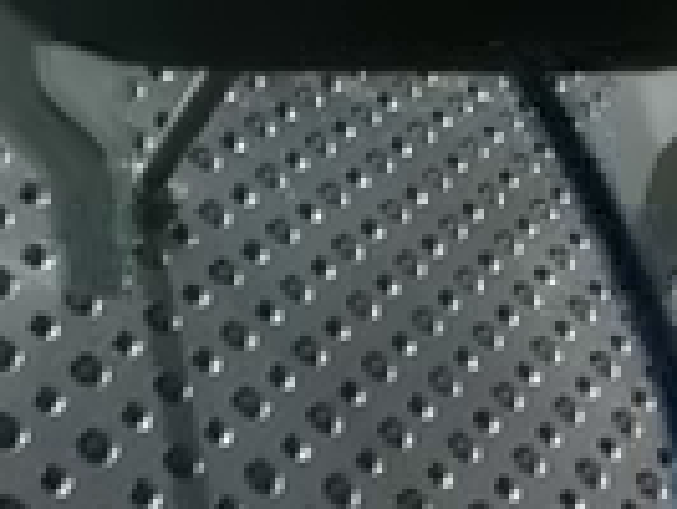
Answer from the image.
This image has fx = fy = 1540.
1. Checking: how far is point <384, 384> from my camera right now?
Maybe 38.1 cm.
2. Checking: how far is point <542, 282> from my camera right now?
Maybe 44.7 cm.
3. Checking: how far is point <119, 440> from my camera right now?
Maybe 32.3 cm.
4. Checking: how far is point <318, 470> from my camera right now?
Maybe 34.9 cm.
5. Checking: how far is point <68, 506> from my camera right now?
Maybe 30.5 cm.
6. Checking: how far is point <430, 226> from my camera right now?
Maybe 43.7 cm.
